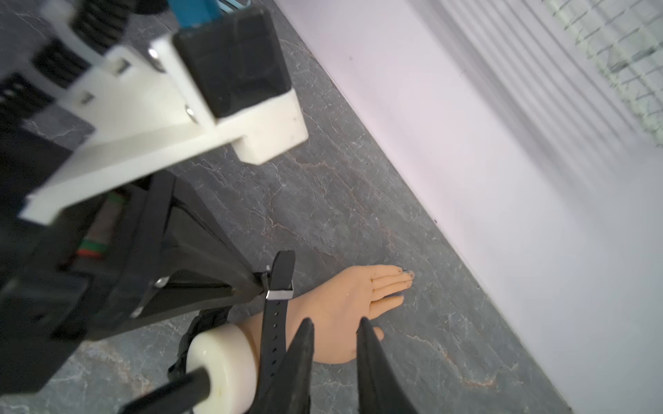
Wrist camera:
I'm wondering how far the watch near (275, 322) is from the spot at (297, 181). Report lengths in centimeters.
Just about 19.6 centimeters.
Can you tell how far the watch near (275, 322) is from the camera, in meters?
Roughly 0.144 meters.
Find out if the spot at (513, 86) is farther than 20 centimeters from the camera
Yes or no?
Yes.
